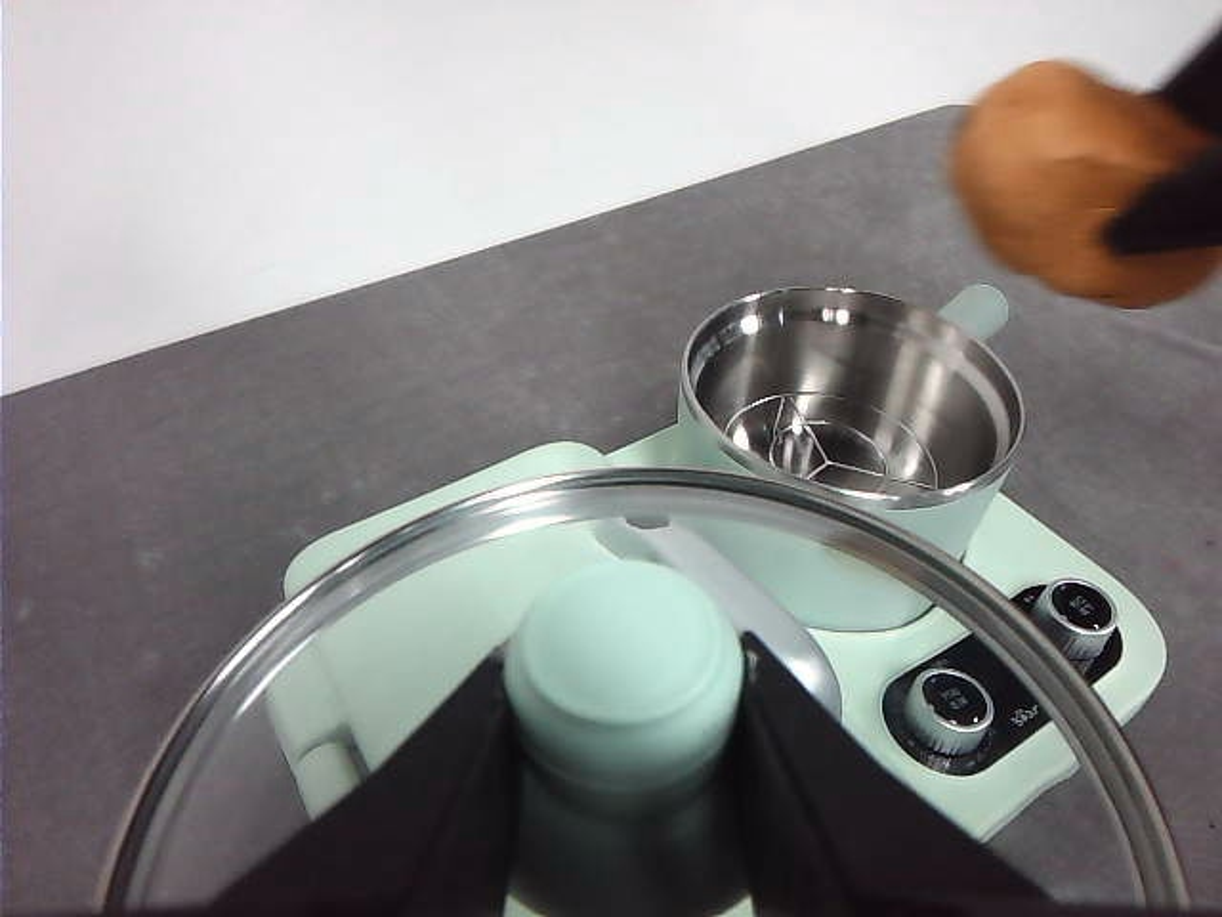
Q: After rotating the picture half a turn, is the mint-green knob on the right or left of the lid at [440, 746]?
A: Left
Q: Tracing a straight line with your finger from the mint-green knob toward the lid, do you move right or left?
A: Left
